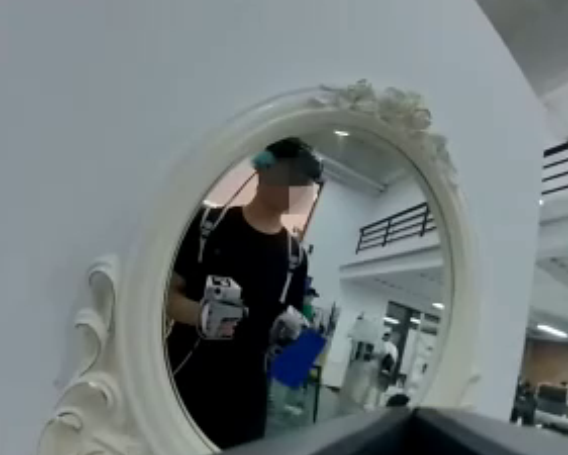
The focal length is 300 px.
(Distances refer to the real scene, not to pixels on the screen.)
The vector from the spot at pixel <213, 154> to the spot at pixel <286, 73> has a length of 7 in.
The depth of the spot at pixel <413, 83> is 22 in.
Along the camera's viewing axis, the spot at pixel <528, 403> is 125 in out.
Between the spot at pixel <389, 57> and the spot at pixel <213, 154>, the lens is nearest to the spot at pixel <213, 154>.
